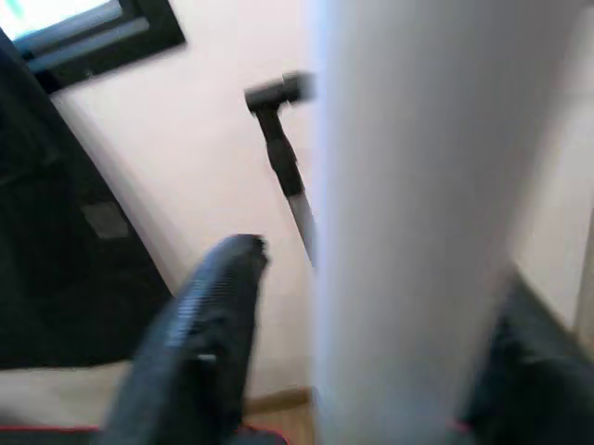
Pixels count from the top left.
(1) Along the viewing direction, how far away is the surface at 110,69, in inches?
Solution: 19.2in
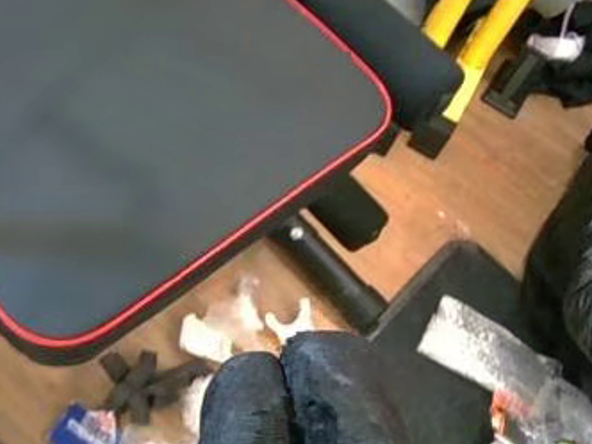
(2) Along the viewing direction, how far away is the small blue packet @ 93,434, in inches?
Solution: 27.4in
